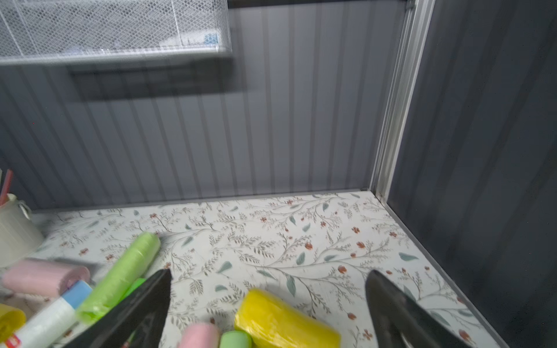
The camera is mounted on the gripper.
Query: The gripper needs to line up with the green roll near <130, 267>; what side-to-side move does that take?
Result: 9.6 inches to the left.
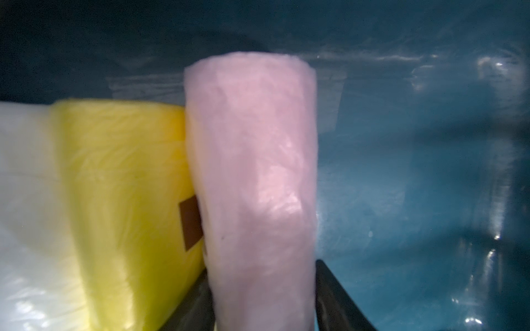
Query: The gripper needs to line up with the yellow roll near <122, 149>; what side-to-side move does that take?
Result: 1.7 inches to the left.
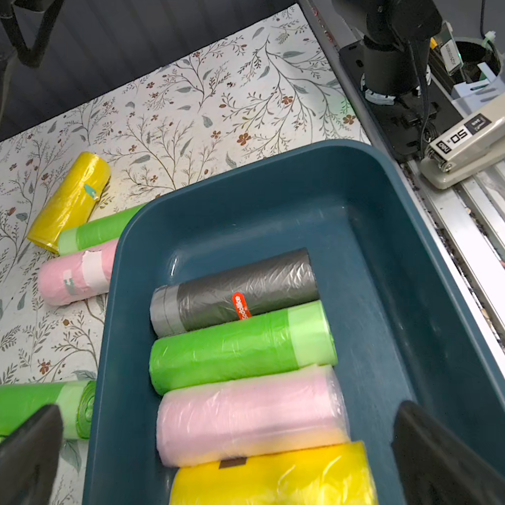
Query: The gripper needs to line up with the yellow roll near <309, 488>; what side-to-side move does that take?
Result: 1.9 inches to the right.
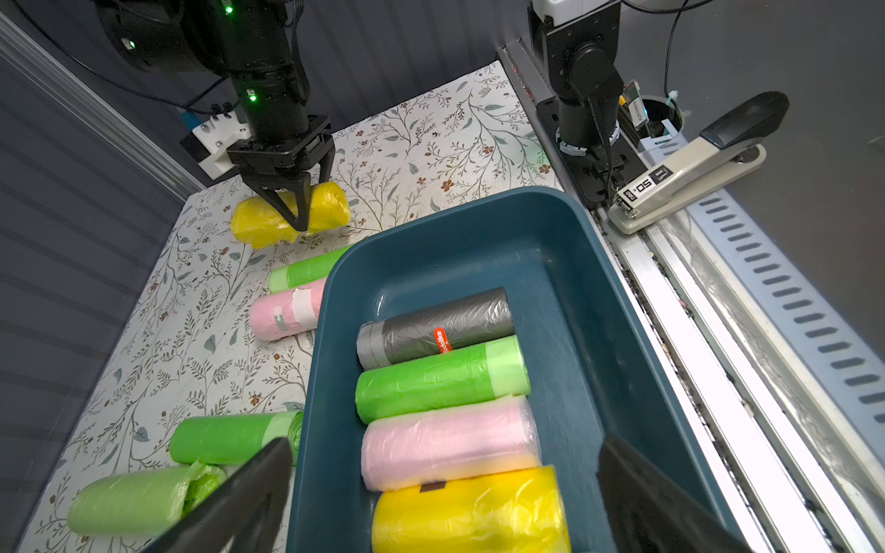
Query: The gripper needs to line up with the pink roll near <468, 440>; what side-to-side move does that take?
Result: 0.7 inches to the right.
